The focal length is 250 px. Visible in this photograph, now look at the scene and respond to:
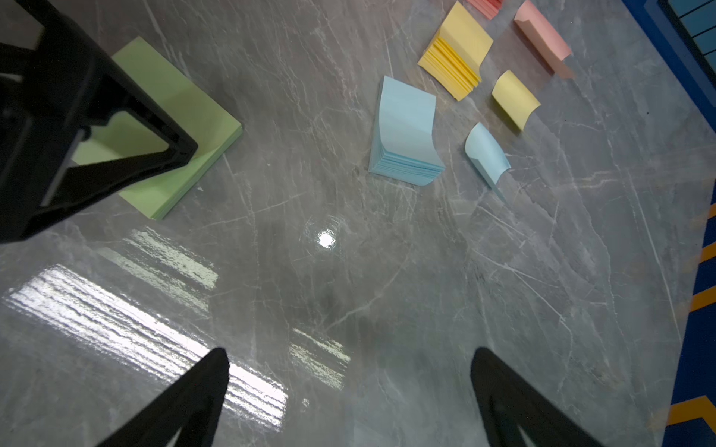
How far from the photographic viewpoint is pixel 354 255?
19.8 cm

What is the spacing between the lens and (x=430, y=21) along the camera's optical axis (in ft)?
0.78

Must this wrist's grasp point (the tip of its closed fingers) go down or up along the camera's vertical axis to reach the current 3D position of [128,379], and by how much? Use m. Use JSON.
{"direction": "down", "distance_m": 0.039}

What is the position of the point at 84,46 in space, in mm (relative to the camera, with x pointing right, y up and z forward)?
(-76, 46, 71)

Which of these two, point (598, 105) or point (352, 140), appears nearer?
point (352, 140)

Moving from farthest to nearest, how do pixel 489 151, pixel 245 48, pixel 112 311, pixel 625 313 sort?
pixel 625 313
pixel 489 151
pixel 245 48
pixel 112 311

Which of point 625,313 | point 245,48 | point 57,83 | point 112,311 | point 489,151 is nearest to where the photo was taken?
point 57,83

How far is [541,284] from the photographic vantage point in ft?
0.85

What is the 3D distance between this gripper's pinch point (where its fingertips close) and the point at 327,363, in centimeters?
10.5

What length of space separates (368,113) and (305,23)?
8.1cm

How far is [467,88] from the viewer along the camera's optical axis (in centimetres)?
22.4

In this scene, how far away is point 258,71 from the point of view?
0.18m

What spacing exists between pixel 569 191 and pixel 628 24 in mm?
268

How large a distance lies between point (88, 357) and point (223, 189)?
0.12m

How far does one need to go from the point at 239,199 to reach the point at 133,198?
5.7 cm

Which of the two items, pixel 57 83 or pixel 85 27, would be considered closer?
pixel 57 83

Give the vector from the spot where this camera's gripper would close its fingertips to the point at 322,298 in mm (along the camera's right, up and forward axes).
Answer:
(-22, -6, 93)

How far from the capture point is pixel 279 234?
7.14 inches

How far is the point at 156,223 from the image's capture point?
15.8 cm

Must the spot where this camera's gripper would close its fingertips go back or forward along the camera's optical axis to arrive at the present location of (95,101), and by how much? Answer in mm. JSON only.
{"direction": "back", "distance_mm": 18}

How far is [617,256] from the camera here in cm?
30.2

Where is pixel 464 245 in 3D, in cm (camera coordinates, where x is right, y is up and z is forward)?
(10.5, -2.4, 23.2)

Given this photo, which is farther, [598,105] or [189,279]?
[598,105]

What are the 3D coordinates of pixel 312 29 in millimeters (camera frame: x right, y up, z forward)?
(-30, 140, 200)

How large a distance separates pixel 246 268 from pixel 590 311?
1.192 ft

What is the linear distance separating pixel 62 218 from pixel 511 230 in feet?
1.02

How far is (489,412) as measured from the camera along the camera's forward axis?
0.09 metres
